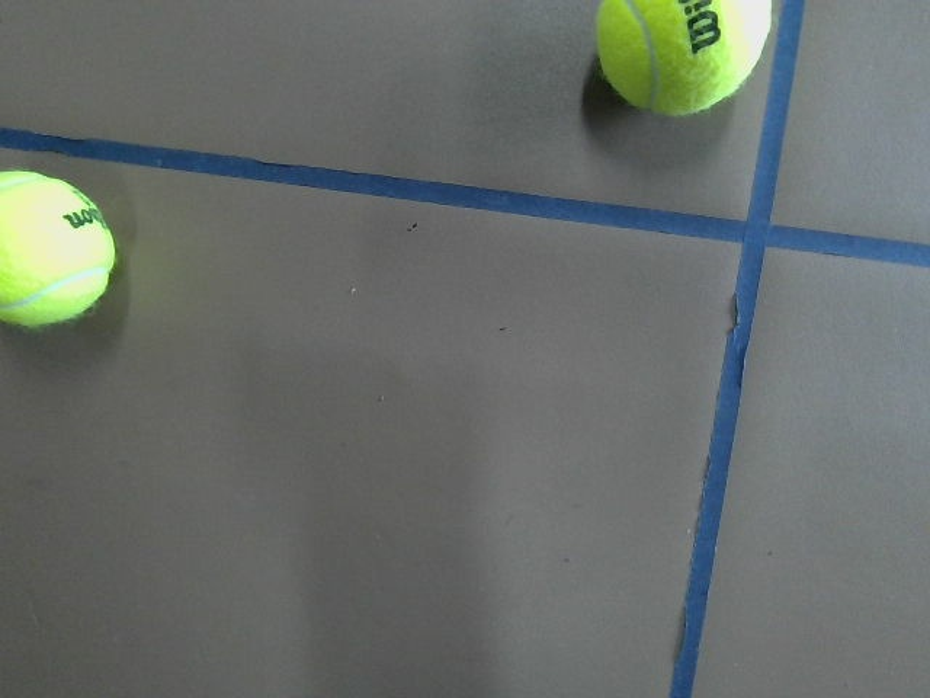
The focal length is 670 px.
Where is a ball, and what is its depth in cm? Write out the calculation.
Pixel: (676, 57)
Opposite edges: (599, 57), (759, 57)
Size in pixels = 759 - 599 = 160 px
Physical size ≈ 6.2 cm
Distance = focal length * physical size / size in pixels = 670 * 6.2 / 160 = 26.0 cm
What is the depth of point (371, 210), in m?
0.324
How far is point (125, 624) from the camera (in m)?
0.342
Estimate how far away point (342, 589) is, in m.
0.333
